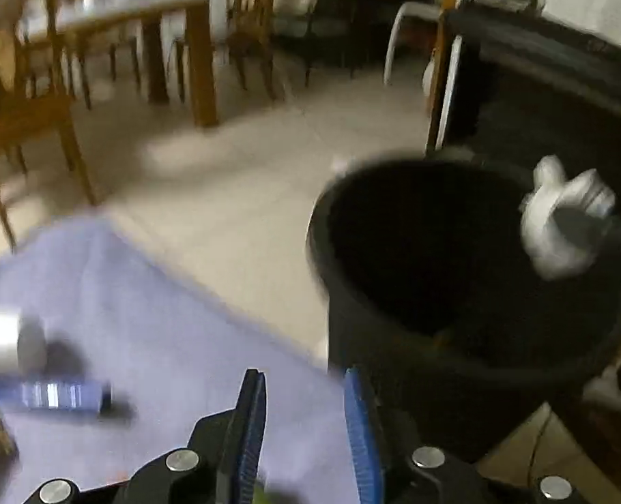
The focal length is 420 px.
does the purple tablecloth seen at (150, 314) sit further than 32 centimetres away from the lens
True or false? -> False
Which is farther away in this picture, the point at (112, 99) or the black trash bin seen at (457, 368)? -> point at (112, 99)
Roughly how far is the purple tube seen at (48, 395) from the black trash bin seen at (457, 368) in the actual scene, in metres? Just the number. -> 0.232
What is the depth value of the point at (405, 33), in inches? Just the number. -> 120.4
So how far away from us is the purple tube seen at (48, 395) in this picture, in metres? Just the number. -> 0.194
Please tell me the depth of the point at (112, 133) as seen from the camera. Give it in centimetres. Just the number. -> 229.5
